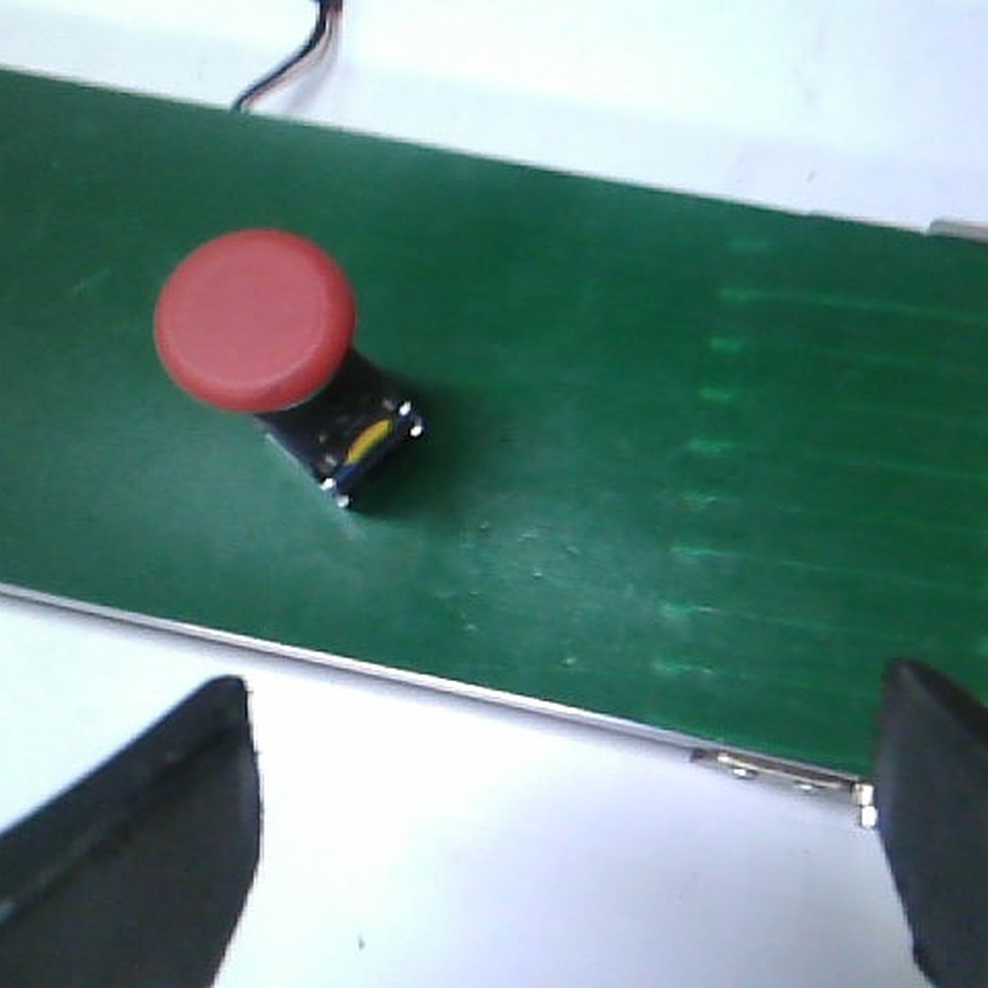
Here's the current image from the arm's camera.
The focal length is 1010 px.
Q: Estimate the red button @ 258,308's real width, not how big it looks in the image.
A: 4 centimeters
